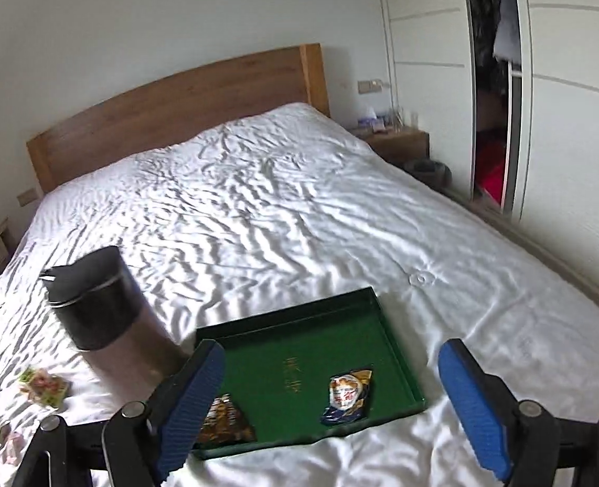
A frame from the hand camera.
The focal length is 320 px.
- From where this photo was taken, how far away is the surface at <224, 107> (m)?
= 1.65
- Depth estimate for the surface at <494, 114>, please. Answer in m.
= 1.45
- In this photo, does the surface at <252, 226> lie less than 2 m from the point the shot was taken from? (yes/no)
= yes
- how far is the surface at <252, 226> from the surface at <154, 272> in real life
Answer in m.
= 0.27
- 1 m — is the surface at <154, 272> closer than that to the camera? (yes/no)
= yes
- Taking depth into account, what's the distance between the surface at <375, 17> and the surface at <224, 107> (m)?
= 1.12
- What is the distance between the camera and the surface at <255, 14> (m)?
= 1.51
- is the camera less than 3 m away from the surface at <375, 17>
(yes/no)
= yes
